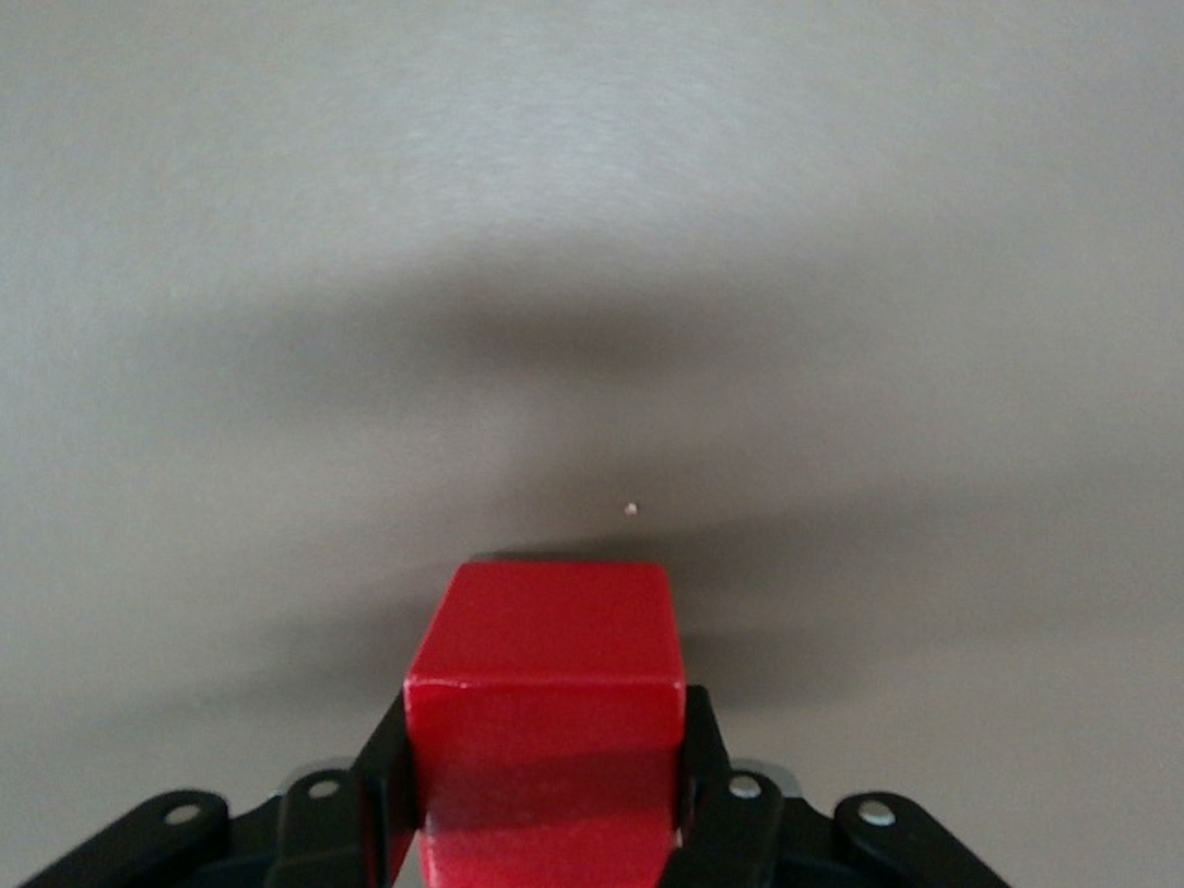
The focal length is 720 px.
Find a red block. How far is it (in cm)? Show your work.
Location: (544, 692)
Edge pixels: (409, 725), (683, 725)
Apparent size = 683 − 409 = 274 px
Real size ≈ 4.8 cm
Depth = focal length × real size ÷ apparent size = 720 × 4.8 ÷ 274 = 12.6 cm
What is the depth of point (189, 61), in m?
0.138
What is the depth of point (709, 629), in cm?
17.9
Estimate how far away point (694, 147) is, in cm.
14.6
